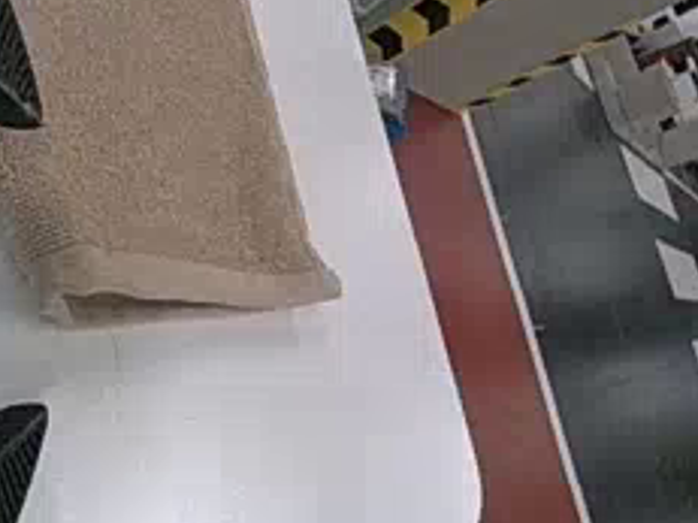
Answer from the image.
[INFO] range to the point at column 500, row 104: 12.0 feet
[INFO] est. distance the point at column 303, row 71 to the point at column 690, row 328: 20.9 feet
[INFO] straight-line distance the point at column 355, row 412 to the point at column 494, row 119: 11.0 feet
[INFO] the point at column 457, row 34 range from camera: 7.6 feet
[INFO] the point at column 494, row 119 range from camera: 11.5 feet
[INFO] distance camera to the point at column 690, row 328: 19.6 feet
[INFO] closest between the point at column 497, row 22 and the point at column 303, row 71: the point at column 303, row 71
